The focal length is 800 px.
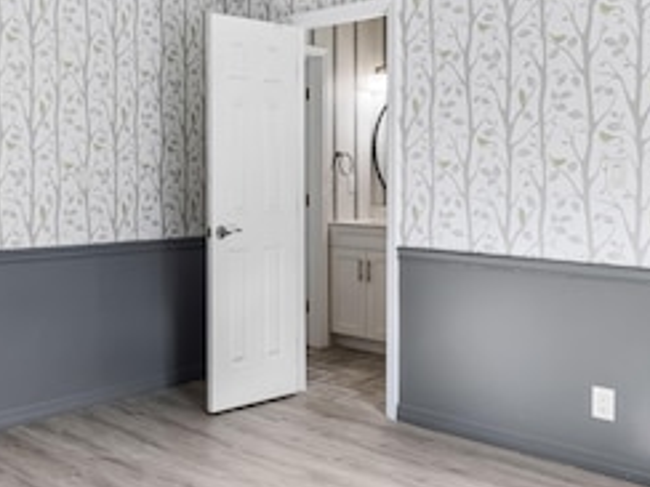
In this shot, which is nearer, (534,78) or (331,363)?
(534,78)

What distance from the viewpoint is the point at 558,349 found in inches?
149

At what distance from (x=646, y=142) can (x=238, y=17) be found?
2.21 m

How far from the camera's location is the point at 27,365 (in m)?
3.96

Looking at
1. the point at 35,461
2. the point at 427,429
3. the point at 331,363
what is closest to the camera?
the point at 35,461

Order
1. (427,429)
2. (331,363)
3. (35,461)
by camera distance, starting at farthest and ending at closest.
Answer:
(331,363) → (427,429) → (35,461)

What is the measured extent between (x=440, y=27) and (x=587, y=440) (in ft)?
6.52

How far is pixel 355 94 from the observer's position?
6.02 m

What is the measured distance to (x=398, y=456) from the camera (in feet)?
12.5

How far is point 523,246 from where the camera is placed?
3.87 meters

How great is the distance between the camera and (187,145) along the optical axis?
4.80 m

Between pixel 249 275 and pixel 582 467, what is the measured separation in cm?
182

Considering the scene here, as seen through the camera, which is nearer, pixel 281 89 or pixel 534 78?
pixel 534 78

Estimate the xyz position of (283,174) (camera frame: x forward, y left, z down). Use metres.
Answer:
(4.59, 0.25, -0.40)

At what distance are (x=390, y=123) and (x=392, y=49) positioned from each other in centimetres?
38

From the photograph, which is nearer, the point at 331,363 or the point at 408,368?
the point at 408,368

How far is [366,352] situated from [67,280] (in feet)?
7.89

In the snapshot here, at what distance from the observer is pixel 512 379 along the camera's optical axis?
3.93 metres

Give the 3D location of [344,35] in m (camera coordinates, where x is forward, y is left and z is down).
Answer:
(5.98, -0.13, -1.55)

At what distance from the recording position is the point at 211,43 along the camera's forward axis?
13.4ft

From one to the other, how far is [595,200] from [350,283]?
2.47m

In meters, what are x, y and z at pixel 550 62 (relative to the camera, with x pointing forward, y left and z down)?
(3.70, -0.97, -0.81)

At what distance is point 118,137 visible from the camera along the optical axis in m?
4.37
